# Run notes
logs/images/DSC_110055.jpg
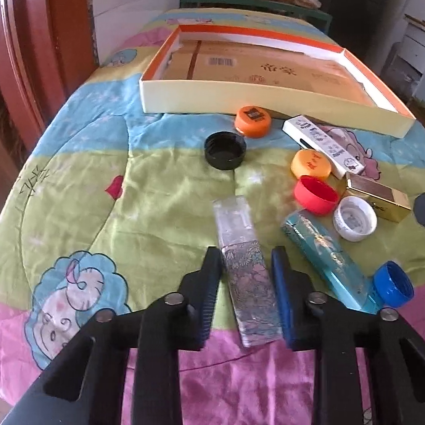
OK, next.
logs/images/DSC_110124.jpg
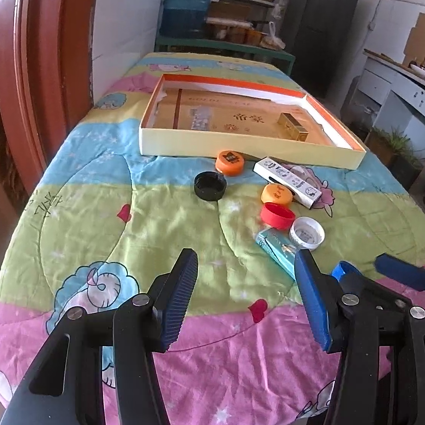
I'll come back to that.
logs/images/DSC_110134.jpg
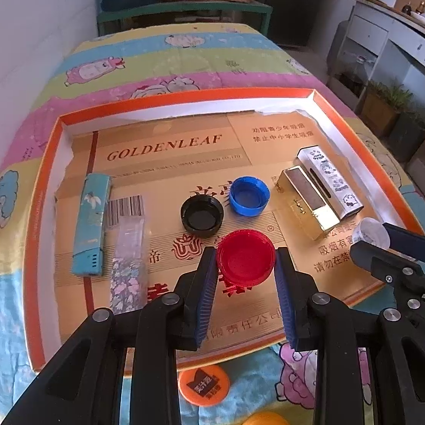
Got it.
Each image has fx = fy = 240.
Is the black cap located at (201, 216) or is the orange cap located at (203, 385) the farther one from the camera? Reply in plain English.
Out of the black cap located at (201, 216) and the orange cap located at (203, 385), the one further from the camera is the black cap.

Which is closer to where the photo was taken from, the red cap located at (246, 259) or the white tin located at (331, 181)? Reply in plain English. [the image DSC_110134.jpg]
Of the red cap located at (246, 259) and the white tin located at (331, 181), the one in front from the camera's view is the red cap.

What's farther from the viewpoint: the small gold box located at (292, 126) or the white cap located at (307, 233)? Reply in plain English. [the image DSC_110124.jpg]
In terms of distance to the camera, between the small gold box located at (292, 126) and the white cap located at (307, 233) the larger belongs to the small gold box.

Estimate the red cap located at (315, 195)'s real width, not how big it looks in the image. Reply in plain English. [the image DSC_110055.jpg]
The breadth of the red cap located at (315, 195) is about 3.0 centimetres.

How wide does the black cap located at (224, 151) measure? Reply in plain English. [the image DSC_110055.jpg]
From the image, the width of the black cap located at (224, 151) is estimated at 3.0 centimetres.

